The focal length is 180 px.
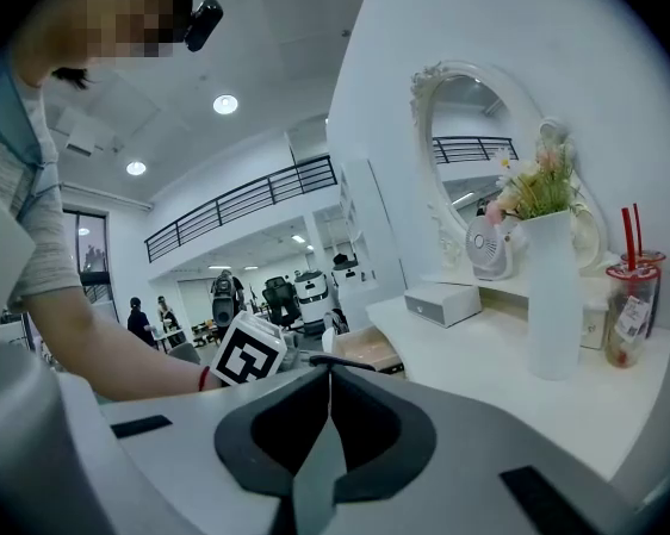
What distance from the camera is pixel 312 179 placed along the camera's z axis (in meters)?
3.874

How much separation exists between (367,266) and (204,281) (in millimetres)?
5991

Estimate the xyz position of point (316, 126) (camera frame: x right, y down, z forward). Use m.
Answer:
(-0.456, -3.672, 4.024)

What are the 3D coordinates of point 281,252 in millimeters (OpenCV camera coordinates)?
(-1564, -466, 5168)

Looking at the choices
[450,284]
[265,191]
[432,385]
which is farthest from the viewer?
[265,191]

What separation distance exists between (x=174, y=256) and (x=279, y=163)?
375.2 cm

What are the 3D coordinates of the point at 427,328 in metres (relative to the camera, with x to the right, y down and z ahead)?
(0.277, 0.179, 0.487)

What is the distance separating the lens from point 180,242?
12.837 ft

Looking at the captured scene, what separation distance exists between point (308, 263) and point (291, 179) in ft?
7.586

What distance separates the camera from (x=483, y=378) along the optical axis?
8.83 inches

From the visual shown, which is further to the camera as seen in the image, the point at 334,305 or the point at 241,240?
the point at 241,240

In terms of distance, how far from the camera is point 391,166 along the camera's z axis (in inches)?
42.64

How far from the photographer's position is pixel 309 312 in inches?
118.23

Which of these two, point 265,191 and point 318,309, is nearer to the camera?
point 318,309

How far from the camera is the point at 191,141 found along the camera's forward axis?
3301 mm

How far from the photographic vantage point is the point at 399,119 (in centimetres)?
73.9

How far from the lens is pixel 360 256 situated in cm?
226.4

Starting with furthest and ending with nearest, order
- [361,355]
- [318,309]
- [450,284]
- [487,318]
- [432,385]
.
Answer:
[318,309], [361,355], [450,284], [487,318], [432,385]

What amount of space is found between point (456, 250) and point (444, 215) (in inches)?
6.27

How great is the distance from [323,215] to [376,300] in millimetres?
3037

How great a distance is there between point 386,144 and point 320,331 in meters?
2.767

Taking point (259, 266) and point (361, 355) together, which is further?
point (259, 266)

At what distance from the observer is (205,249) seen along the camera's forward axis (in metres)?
3.891
